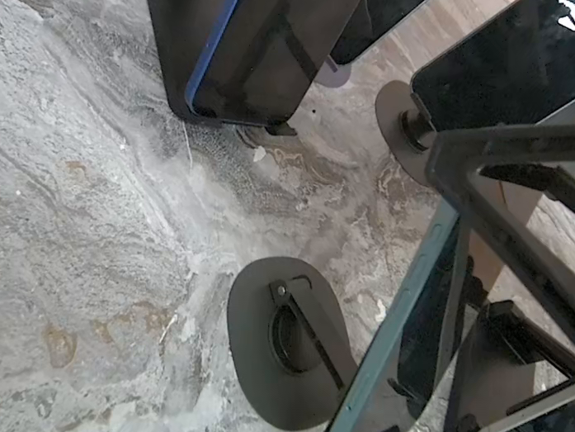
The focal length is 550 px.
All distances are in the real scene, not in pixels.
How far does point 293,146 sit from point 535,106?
0.16 meters

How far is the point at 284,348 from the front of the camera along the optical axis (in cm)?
28.7

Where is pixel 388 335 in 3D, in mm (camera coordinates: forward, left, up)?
(221, -37, -43)

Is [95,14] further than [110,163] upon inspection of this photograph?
Yes

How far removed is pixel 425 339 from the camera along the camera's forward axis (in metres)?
0.23

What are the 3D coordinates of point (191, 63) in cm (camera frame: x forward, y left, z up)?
(30.5, 5.5, 8.0)

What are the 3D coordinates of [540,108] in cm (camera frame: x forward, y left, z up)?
(37.7, -16.3, 6.6)

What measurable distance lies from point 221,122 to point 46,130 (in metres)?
0.09

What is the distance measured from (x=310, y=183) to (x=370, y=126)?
92 millimetres

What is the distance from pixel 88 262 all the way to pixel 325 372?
0.14 meters

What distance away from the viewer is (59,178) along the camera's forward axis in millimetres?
237

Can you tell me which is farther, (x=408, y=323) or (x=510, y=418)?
(x=510, y=418)

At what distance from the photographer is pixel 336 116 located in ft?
1.28

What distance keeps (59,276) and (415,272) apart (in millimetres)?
142

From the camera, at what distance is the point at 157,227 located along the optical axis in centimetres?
26.3

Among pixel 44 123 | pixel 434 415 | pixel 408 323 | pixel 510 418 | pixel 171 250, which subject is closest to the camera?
pixel 408 323

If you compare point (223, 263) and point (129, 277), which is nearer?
point (129, 277)

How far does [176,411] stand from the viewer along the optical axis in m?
0.24

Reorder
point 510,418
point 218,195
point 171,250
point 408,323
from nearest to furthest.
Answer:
point 408,323 → point 171,250 → point 218,195 → point 510,418

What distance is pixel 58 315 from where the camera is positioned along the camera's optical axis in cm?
21.8

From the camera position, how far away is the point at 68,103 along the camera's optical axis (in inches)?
9.89

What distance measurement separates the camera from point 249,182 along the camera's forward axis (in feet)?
1.03

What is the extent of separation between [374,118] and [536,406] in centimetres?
20.5
